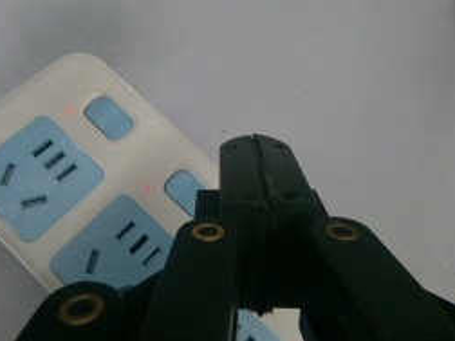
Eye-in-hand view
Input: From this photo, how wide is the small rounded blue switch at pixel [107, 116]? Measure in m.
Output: I'd estimate 0.011 m.
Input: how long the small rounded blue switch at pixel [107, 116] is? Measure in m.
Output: About 0.017 m, I think.
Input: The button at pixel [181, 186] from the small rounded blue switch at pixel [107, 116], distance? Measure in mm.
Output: They're about 39 mm apart.
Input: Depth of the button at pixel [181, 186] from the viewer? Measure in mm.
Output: I'd estimate 143 mm.
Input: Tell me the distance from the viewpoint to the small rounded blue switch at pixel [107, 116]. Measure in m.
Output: Roughly 0.149 m.
